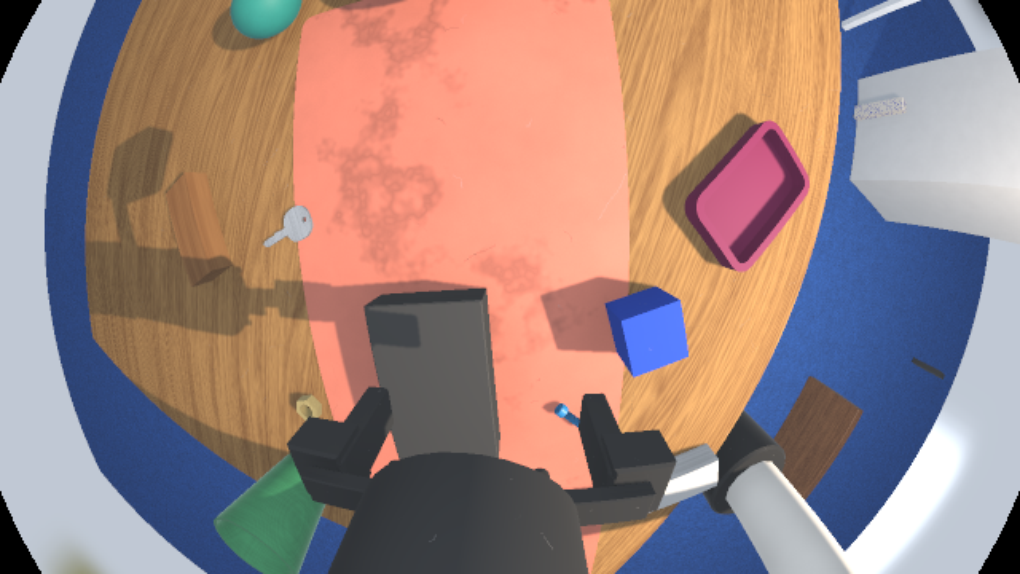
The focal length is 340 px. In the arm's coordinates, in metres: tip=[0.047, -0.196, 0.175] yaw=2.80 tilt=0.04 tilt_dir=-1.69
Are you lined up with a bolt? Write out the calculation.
Bolt: at (568, 413)
Where the gripper would land: (497, 328)
Error right in the picture: about 0.049 m
Error up in the picture: about -0.061 m
Picture right, in the arm's axes = (cos(yaw), sin(yaw)) = (cos(2.80), sin(2.80)) = (-0.942, 0.335)
Picture up, in the arm's axes = (-sin(yaw), cos(yaw)) = (-0.335, -0.942)
Move = error right * picture right + error up * picture up = 0.049 * (-0.942, 0.335) + (-0.061) * (-0.335, -0.942) = (-0.026, 0.074) m
New position = tip + move = (0.047, -0.196) + (-0.026, 0.074) = (0.021, -0.122) m
Distance to move = sqrt((-0.026)^2 + 0.074^2) = 0.078 m
Lined up (within 0.02 m)? 0.078 >= 0.02, so no
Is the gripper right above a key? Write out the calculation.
Key: at (294, 225)
Where the gripper would land: (497, 328)
Error right in the picture: about -0.144 m
Error up in the picture: about 0.070 m
Picture right, in the arm's axes = (cos(yaw), sin(yaw)) = (cos(2.80), sin(2.80)) = (-0.942, 0.335)
Picture up, in the arm's axes = (-sin(yaw), cos(yaw)) = (-0.335, -0.942)
Move = error right * picture right + error up * picture up = -0.144 * (-0.942, 0.335) + 0.070 * (-0.335, -0.942) = (0.112, -0.114) m
New position = tip + move = (0.047, -0.196) + (0.112, -0.114) = (0.159, -0.310) m
Distance to move = sqrt(0.112^2 + (-0.114)^2) = 0.160 m
Lined up (within 0.02 m)? 0.160 >= 0.02, so no
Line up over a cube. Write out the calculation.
Cube: at (647, 330)
Where the gripper would land: (497, 328)
Error right in the picture: about 0.085 m
Error up in the picture: about 0.011 m
Picture right, in the arm's axes = (cos(yaw), sin(yaw)) = (cos(2.80), sin(2.80)) = (-0.942, 0.335)
Picture up, in the arm's axes = (-sin(yaw), cos(yaw)) = (-0.335, -0.942)
Move = error right * picture right + error up * picture up = 0.085 * (-0.942, 0.335) + 0.011 * (-0.335, -0.942) = (-0.084, 0.018) m
New position = tip + move = (0.047, -0.196) + (-0.084, 0.018) = (-0.037, -0.178) m
Distance to move = sqrt((-0.084)^2 + 0.018^2) = 0.086 m
Lined up to begin with (within 0.02 m)? 0.086 >= 0.02, so no
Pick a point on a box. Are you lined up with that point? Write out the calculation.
Box: at (437, 370)
Where the gripper would land: (497, 328)
Error right in the picture: about -0.034 m
Error up in the picture: about -0.016 m
Picture right, in the arm's axes = (cos(yaw), sin(yaw)) = (cos(2.80), sin(2.80)) = (-0.942, 0.335)
Picture up, in the arm's axes = (-sin(yaw), cos(yaw)) = (-0.335, -0.942)
Move = error right * picture right + error up * picture up = -0.034 * (-0.942, 0.335) + (-0.016) * (-0.335, -0.942) = (0.037, 0.004) m
New position = tip + move = (0.047, -0.196) + (0.037, 0.004) = (0.084, -0.192) m
Distance to move = sqrt(0.037^2 + 0.004^2) = 0.037 m
Lined up (within 0.02 m)? 0.037 >= 0.02, so no
